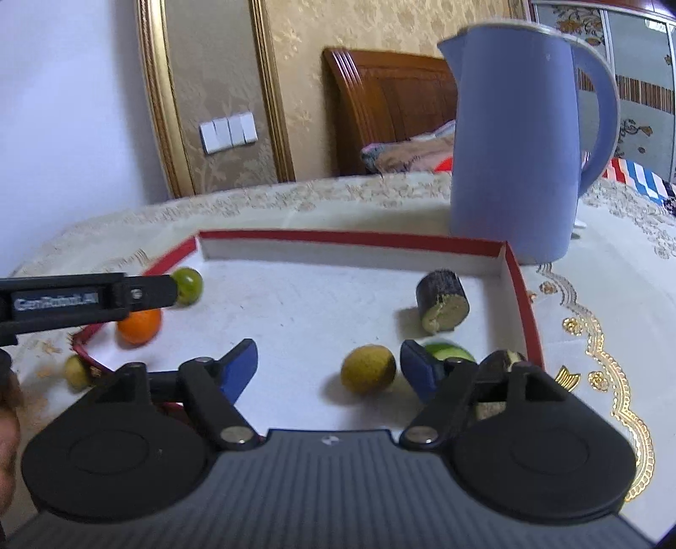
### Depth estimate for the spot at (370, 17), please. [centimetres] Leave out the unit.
102.1

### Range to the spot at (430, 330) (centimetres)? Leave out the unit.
20.1

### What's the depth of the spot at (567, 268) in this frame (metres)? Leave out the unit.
0.245

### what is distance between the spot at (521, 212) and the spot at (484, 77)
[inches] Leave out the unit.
5.1

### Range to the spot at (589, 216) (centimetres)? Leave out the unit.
32.9

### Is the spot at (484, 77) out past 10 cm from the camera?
Yes

